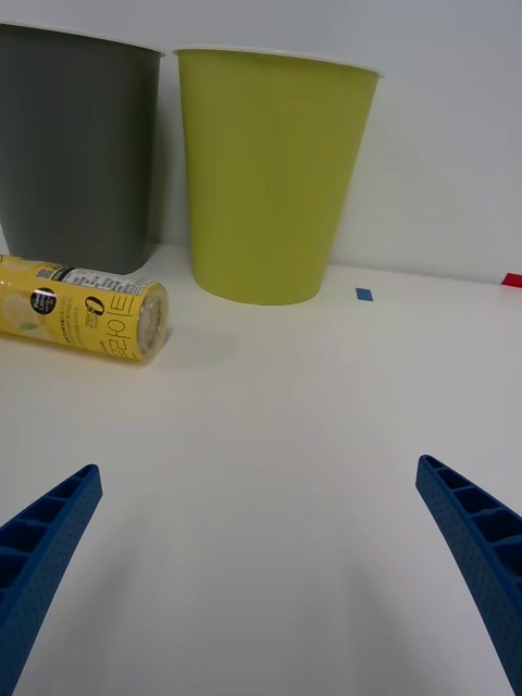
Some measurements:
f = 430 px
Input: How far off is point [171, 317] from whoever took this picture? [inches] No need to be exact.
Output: 17 in
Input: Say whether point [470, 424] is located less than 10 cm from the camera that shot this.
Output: no
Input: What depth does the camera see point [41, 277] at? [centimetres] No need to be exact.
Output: 33 cm
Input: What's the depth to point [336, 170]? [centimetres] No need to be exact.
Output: 41 cm
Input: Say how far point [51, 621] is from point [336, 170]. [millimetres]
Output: 407 mm
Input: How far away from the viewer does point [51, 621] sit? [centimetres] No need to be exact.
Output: 18 cm
